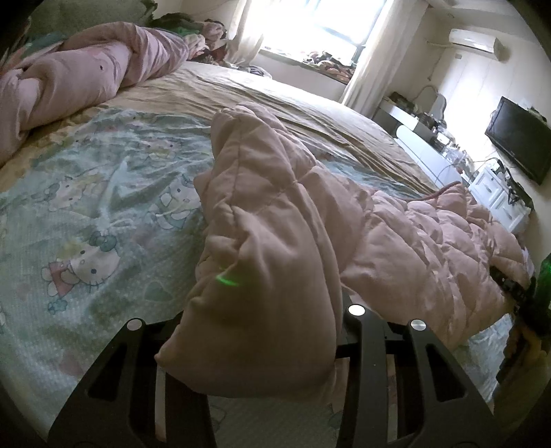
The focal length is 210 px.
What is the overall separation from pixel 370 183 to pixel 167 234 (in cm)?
50.5

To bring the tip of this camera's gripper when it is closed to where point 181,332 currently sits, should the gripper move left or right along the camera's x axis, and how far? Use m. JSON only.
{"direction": "left", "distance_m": 0.031}

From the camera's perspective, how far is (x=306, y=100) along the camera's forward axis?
1075 mm

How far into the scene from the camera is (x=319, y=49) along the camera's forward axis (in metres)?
2.191

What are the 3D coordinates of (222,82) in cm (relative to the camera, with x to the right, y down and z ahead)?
(-26.5, -69.5, 88.4)

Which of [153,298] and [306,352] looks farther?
[153,298]

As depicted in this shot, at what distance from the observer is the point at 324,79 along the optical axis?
225.1cm

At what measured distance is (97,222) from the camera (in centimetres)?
20.3

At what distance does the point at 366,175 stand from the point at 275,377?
23.59 inches

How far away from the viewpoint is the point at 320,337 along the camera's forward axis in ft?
0.206

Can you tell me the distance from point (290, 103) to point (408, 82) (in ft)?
8.428

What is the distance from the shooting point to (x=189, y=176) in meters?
0.314

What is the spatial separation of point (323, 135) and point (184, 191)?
21.33 inches

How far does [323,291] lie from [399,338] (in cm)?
3.8

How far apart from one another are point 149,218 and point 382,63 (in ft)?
9.809

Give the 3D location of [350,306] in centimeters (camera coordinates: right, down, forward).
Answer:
(3.1, 3.5, 7.8)

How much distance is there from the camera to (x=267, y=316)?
0.062 m

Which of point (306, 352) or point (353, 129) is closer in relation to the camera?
point (306, 352)

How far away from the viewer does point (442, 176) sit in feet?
4.405

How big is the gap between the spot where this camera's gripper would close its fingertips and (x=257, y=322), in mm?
70

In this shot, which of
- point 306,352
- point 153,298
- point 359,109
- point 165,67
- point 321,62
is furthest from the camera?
point 359,109

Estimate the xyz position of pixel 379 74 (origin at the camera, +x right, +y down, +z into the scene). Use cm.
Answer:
(133.6, -185.8, 200.3)

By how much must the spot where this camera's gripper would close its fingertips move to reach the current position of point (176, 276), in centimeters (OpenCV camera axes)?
(-10.3, 2.4, 7.0)

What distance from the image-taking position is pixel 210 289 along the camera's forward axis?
0.063 metres

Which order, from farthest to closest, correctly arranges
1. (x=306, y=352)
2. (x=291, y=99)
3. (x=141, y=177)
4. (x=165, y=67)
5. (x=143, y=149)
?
(x=291, y=99) > (x=165, y=67) > (x=143, y=149) > (x=141, y=177) > (x=306, y=352)

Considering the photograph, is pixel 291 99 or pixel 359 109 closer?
pixel 291 99

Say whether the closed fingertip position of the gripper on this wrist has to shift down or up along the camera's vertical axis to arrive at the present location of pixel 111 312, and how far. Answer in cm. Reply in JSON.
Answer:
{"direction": "down", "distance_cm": 5.2}
